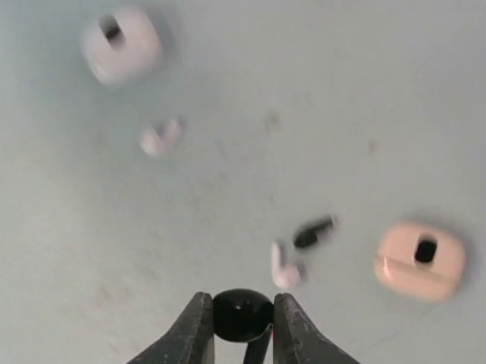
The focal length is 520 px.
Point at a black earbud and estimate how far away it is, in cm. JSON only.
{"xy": [243, 308], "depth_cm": 13.2}
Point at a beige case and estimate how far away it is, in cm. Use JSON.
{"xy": [423, 280], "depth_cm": 31.8}
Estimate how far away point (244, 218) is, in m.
0.358
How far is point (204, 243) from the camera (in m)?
0.360
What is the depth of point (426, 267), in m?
0.317
